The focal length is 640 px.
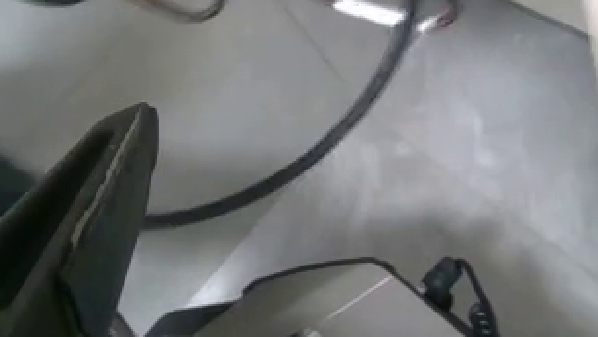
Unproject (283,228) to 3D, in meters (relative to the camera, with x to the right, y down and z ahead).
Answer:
(-0.021, 0.089, 0.980)

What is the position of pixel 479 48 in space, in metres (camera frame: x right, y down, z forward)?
(0.274, -0.183, 0.944)

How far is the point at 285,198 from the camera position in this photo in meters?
1.004

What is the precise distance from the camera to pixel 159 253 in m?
0.976

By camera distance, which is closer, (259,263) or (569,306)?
(569,306)

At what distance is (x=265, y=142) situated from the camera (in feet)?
3.073

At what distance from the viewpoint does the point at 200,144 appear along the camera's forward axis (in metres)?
0.875

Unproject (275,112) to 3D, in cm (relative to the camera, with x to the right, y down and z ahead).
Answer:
(-3.1, -8.0, 91.5)

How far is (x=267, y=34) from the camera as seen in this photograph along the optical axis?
0.832 meters

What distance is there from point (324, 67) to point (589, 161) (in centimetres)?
38.3

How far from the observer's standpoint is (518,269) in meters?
0.783

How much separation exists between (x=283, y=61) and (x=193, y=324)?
0.357m

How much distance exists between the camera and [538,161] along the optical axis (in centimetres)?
83.1

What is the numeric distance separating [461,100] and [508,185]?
6.08 inches

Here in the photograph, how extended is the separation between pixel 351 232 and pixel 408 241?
89 millimetres

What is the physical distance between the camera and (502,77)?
35.67 inches

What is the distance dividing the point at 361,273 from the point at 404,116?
0.969 ft

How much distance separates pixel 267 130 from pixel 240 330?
0.295 metres

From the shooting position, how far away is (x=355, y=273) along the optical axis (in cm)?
76.0

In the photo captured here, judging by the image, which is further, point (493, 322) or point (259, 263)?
point (259, 263)
